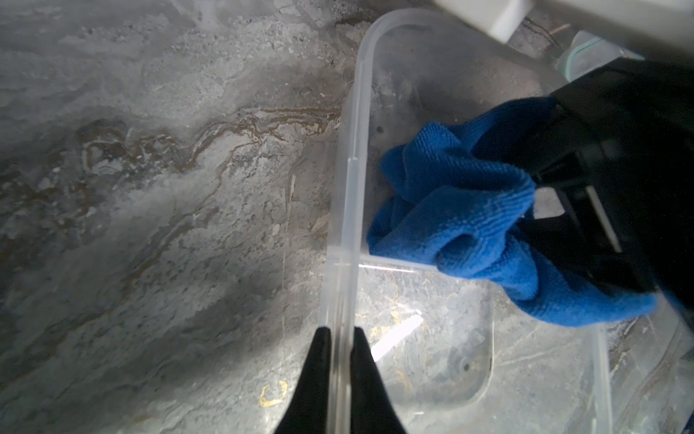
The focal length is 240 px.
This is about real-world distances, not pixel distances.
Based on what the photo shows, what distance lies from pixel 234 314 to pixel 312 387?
75 millimetres

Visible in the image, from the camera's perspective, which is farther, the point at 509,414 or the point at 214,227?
the point at 509,414

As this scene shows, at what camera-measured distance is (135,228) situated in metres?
0.114

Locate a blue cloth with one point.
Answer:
(468, 210)

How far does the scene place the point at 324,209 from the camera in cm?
14.3

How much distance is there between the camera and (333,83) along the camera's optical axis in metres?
0.154

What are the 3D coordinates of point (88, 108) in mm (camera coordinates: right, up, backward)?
(-120, 43, -114)

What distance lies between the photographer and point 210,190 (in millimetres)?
126

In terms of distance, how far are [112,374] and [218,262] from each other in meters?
0.059

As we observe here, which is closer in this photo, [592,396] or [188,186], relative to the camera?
[188,186]

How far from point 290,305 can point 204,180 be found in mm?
76

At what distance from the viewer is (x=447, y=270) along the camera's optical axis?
0.089m

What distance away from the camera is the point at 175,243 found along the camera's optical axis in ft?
0.390

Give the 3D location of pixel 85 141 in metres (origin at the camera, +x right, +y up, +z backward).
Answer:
(-0.119, 0.028, -0.112)

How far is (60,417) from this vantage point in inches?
3.94

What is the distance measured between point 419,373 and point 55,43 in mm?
250

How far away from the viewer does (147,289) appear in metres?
0.113

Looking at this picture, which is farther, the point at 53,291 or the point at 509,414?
the point at 509,414

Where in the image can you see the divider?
[394, 264]
